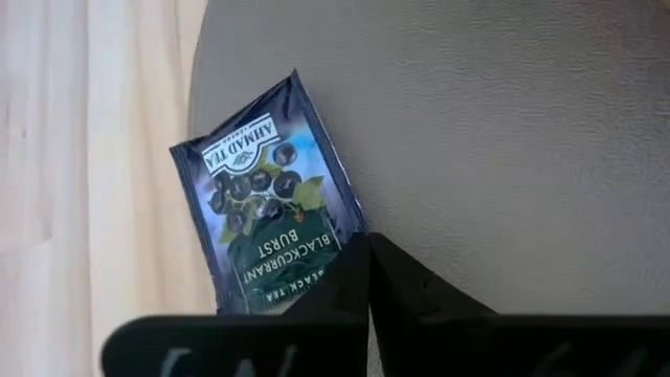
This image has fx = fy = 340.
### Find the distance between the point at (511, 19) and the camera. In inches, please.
5

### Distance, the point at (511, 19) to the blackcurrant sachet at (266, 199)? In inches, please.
4

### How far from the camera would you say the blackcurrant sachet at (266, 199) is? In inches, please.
5

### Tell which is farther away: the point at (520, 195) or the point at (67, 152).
point at (67, 152)

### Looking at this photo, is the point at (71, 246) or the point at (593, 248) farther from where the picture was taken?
point at (71, 246)

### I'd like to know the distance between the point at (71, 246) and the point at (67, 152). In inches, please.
2

